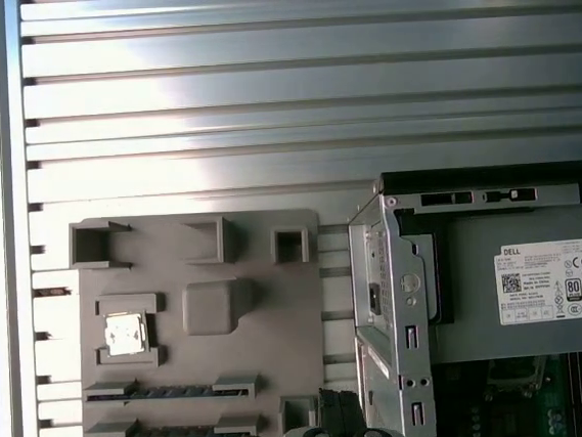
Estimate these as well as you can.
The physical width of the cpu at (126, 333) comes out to 3 centimetres.
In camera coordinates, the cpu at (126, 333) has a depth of 35 centimetres.
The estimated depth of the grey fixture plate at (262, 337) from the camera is 37 centimetres.
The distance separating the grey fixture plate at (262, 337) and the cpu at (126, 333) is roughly 12 centimetres.
